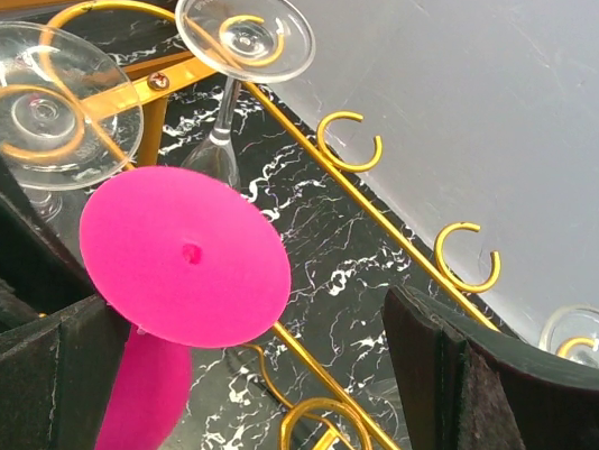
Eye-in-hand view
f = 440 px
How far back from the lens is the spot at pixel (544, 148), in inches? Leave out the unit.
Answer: 22.0
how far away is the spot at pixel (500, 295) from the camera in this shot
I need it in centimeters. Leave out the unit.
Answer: 68.3
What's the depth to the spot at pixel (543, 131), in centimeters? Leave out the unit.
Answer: 55.1
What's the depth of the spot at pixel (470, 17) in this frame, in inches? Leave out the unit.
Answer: 21.2
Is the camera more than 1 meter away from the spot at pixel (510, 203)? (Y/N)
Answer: N
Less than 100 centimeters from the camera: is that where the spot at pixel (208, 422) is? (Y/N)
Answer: Y
